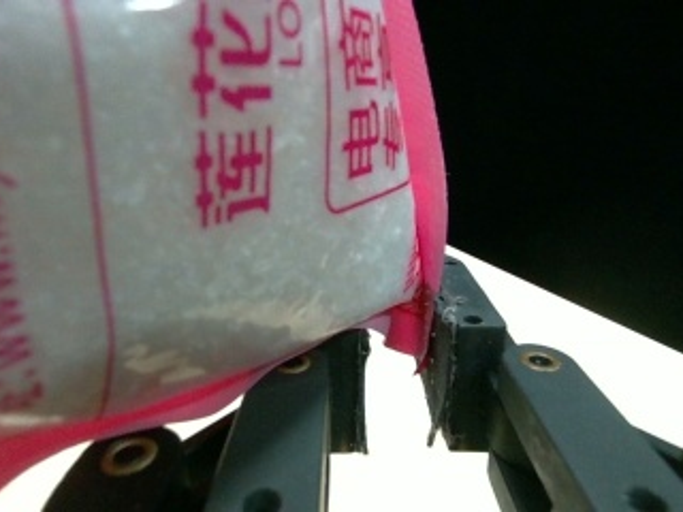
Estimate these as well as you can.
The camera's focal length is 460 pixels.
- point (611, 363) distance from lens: 278 mm
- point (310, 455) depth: 54 mm
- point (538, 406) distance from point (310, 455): 31 mm
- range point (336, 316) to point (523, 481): 38 mm
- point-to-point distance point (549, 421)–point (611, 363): 263 mm
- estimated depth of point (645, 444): 54 mm
